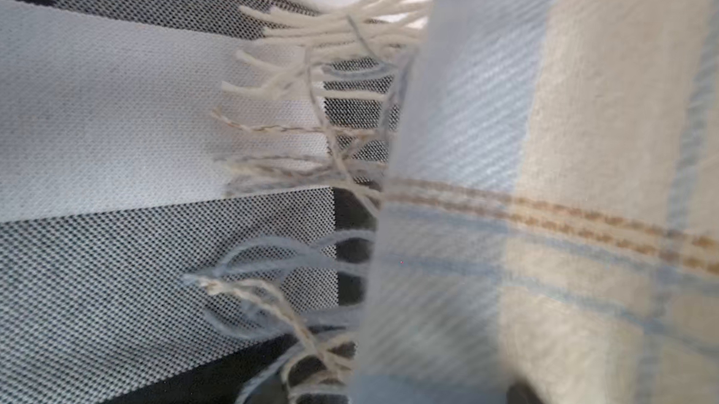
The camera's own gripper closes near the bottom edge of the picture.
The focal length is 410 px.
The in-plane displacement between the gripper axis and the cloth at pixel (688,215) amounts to 6 centimeters right and 4 centimeters up.
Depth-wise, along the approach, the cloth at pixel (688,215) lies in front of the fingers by 1 centimeter.
